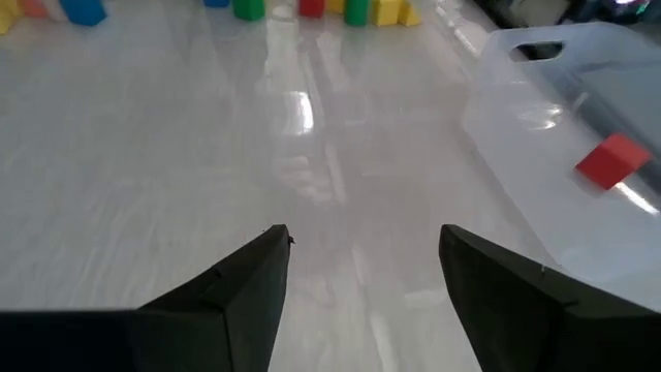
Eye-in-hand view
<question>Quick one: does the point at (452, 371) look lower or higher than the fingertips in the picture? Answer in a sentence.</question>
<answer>In the picture, the point at (452, 371) appears lower than the fingertips.</answer>
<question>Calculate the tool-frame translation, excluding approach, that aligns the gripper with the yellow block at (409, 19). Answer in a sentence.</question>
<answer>That's 3.7in to the right and 4.2in up.</answer>
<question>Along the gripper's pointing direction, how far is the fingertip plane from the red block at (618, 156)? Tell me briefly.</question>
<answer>6.2in from the fingertips.</answer>
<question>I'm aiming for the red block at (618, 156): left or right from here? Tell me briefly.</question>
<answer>Confirmed: right.</answer>
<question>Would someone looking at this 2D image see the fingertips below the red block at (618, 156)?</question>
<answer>Yes.</answer>
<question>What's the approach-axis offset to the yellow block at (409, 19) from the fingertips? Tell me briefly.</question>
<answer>About 15.4in.</answer>
